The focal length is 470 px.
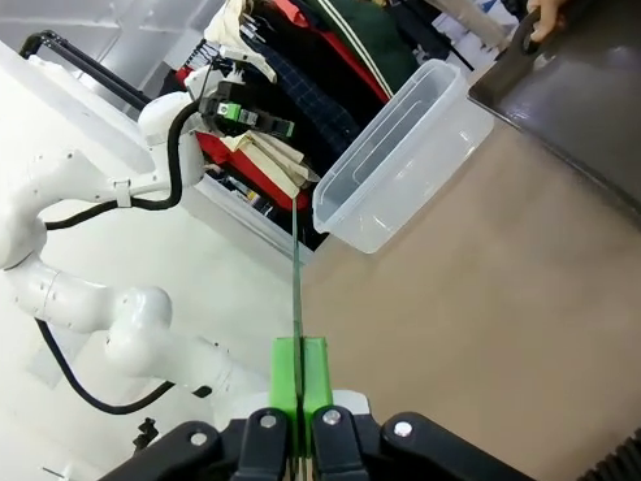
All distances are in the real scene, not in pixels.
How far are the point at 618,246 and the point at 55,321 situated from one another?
35.87 inches

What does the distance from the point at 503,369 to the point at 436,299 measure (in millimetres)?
162

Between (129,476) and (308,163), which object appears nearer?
(129,476)

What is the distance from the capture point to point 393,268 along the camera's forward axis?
668 millimetres

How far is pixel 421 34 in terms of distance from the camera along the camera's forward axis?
10.813 ft

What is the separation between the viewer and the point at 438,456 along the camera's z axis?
0.091m

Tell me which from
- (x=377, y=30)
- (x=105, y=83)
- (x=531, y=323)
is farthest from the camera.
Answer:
(x=105, y=83)

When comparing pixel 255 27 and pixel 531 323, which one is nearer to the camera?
pixel 531 323

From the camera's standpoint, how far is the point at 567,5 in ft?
1.675

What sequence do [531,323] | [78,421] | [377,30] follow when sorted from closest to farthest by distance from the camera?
[531,323] → [377,30] → [78,421]

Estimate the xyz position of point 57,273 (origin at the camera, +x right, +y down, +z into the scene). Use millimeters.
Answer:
(-514, 67, 820)

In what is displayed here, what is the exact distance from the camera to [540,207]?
47.3cm

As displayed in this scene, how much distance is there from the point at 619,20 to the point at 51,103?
1.956 m

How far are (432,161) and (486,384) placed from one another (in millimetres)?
364

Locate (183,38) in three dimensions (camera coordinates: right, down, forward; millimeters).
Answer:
(-1894, -2849, 5978)

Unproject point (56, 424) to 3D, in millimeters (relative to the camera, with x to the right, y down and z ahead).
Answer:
(-1575, 1122, 2361)

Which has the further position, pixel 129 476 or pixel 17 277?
pixel 17 277

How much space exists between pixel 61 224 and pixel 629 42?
3.423ft

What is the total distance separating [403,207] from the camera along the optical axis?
2.272ft

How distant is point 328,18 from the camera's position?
1643 millimetres

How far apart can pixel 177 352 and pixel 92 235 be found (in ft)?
4.219

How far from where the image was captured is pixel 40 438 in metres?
2.422

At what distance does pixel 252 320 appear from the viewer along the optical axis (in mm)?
2093
